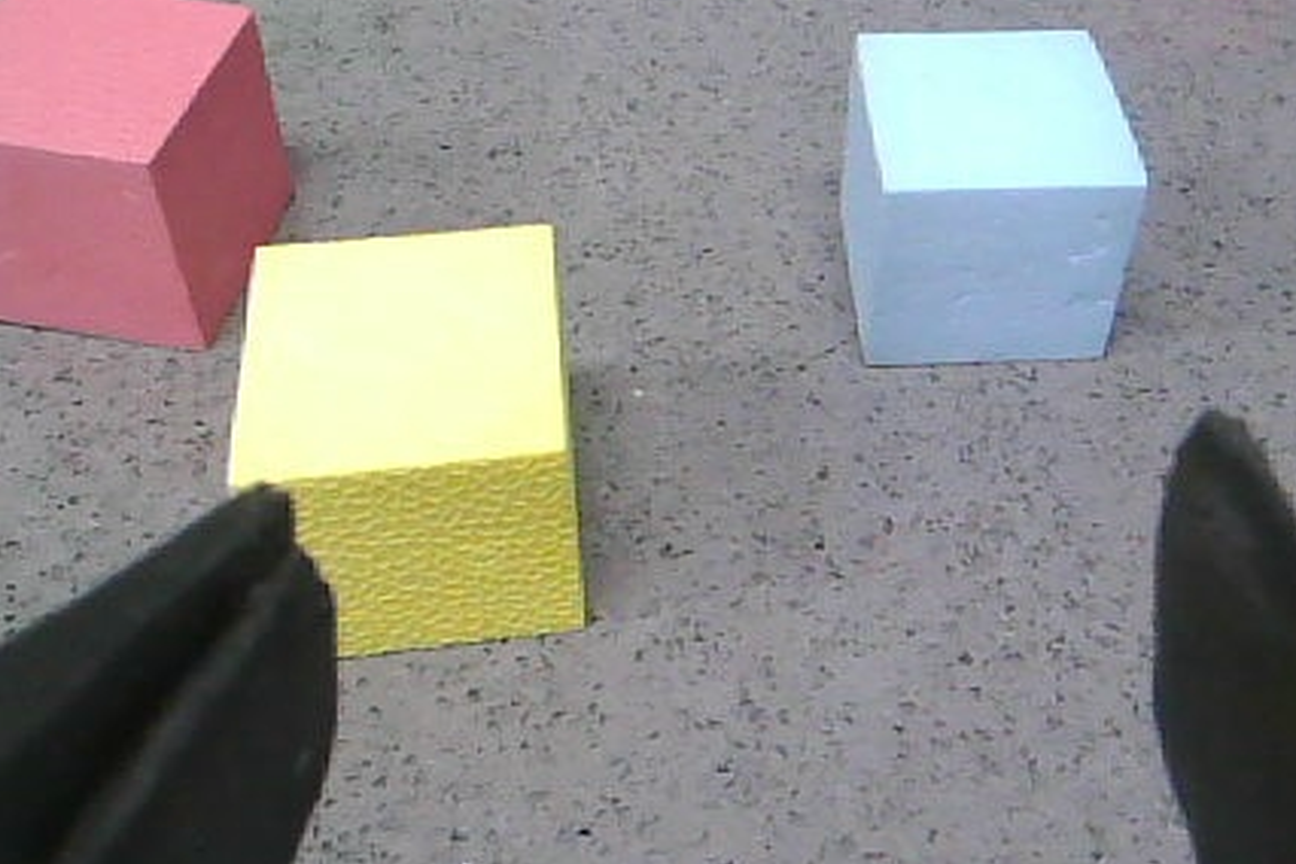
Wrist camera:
In this frame rotated by 180 degrees, is the red-pink cube at [95, 159] to the left or right of the yellow cube at [400, 400]?
(A) left
(B) right
B
Starting a slow downward pan at the top of the picture, which would a viewer see before the other: the yellow cube at [400, 400] or the red-pink cube at [95, 159]?
(A) the red-pink cube
(B) the yellow cube
A
Suppose an object were set at the exact midpoint of the red-pink cube at [95, 159] and the yellow cube at [400, 400]. Would it show up left of the red-pink cube at [95, 159] in the image?
(A) yes
(B) no
B
Moving your eyes downward from the top of the picture, which do you hit first: the yellow cube at [400, 400] or the red-pink cube at [95, 159]?
(A) the red-pink cube
(B) the yellow cube
A
